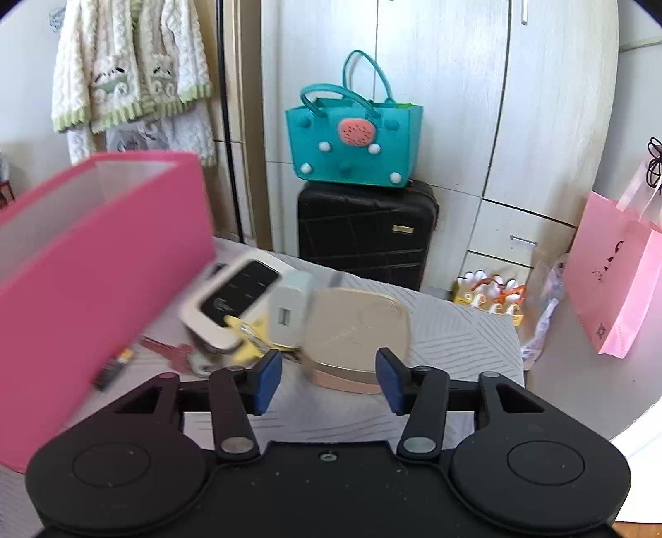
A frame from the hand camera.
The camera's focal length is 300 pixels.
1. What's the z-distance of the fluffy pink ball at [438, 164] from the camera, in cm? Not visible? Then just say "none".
none
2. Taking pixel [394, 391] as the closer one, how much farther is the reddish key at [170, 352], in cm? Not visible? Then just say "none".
The depth of the reddish key at [170, 352] minus the depth of pixel [394, 391] comes out to 11.5cm.
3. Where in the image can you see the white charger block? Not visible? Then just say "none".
[290, 317]
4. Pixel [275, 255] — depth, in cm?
Pixel [275, 255] has a depth from the camera of 29.7cm.
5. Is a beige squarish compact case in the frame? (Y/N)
Y
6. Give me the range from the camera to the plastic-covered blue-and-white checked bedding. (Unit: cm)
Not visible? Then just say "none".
none
